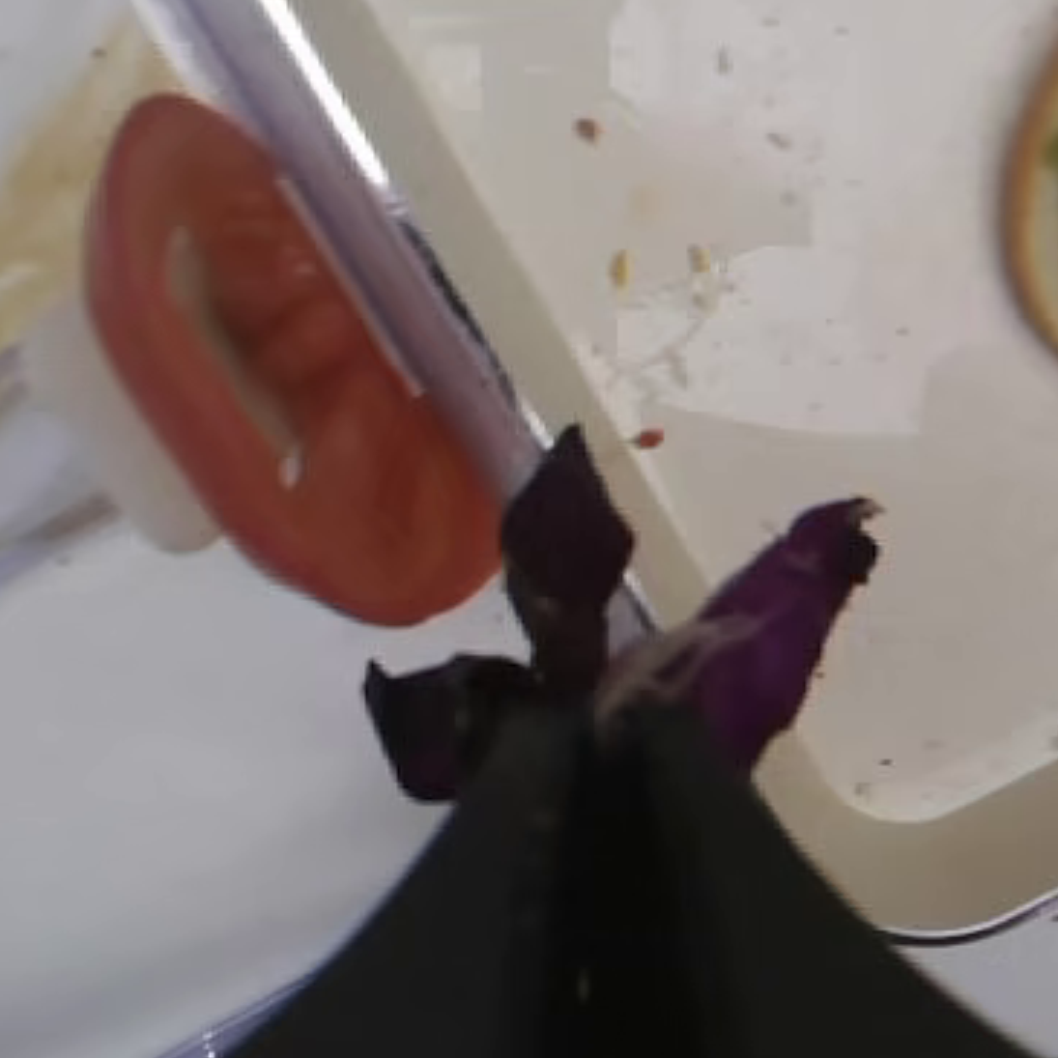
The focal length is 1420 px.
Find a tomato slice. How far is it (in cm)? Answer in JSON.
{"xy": [326, 471], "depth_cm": 21.5}
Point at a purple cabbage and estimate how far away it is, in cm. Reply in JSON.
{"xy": [740, 665], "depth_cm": 12.6}
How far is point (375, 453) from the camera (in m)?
0.22
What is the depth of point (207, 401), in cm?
19.7
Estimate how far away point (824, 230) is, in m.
0.24
